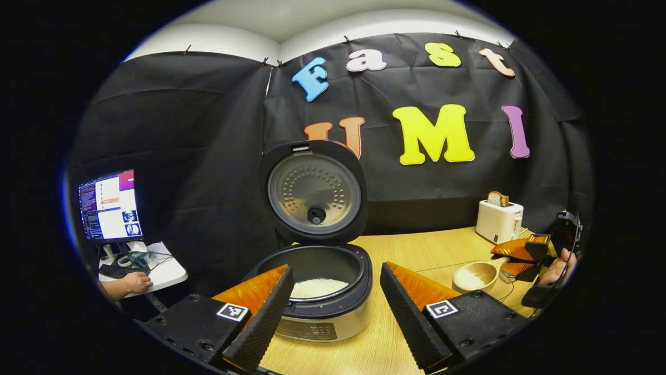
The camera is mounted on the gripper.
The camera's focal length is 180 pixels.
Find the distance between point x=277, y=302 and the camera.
8.8 centimetres
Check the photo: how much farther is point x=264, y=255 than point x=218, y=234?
18.6 centimetres
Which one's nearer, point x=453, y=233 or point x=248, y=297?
Point x=248, y=297
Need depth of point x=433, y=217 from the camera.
67.6 centimetres
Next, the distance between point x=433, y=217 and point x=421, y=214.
6.5 centimetres
